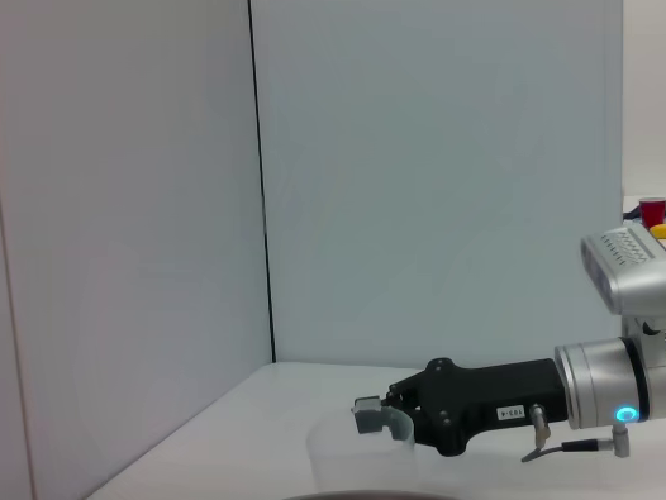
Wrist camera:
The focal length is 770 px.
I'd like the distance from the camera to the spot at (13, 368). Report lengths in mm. Approx. 552 mm
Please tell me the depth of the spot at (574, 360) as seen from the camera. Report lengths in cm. Approx. 50.9 cm
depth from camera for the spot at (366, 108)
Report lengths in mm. Approx. 852 mm
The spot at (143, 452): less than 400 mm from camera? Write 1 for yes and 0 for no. 0
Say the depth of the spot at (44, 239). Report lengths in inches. Approx. 22.7 in
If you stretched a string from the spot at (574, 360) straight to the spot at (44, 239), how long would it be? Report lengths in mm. Approx. 386 mm
